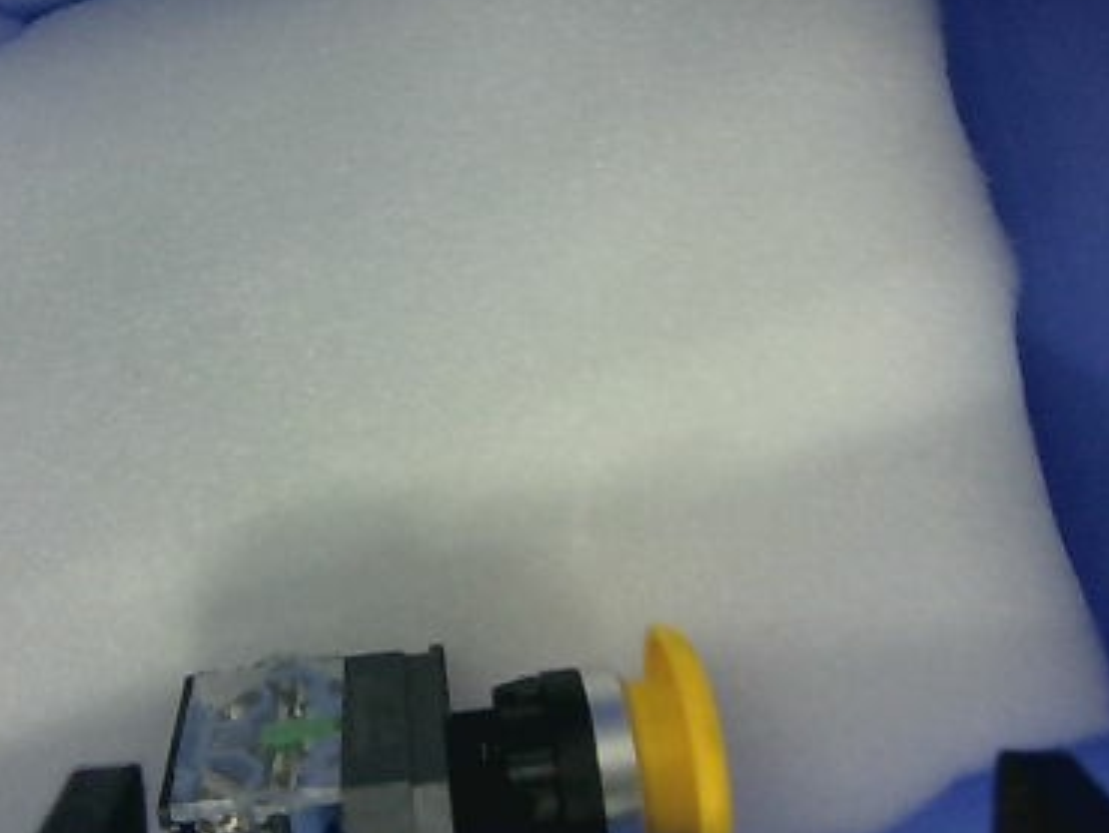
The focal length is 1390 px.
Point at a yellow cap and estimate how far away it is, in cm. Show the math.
Location: (669, 705)
Edges: (639, 765), (722, 752)
Span in pixels = √((722 − 639)² + (765 − 752)²) = 84 px
True span ≈ 1.1 cm
Distance from the camera = focal length × true span / span in pixels = 1390 × 1.1 / 84 = 18.2 cm
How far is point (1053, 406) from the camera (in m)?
0.235
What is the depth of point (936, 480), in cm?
23.3
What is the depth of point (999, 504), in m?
0.235
